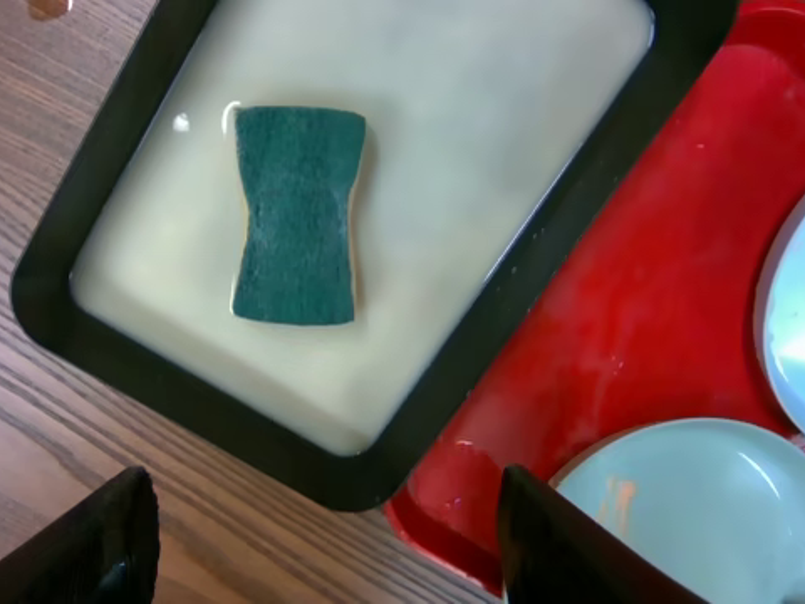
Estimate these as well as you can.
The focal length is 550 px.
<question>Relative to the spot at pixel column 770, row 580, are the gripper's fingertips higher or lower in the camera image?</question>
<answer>higher</answer>
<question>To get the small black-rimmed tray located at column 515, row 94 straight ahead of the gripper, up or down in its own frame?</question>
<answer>up</answer>
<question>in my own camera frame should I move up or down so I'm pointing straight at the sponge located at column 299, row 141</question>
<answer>up</answer>
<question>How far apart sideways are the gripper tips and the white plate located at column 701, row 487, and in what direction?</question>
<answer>right: 0.196 m</answer>
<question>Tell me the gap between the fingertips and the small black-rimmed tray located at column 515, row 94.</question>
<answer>~0.213 m</answer>
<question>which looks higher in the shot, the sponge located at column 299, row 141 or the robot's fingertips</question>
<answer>the sponge located at column 299, row 141</answer>
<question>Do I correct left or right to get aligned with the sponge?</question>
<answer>left</answer>
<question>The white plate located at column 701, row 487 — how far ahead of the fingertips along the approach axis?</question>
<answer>~0.141 m</answer>
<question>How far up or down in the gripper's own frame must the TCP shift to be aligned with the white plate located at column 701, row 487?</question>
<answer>down: 0.138 m</answer>
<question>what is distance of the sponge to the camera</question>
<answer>~0.219 m</answer>
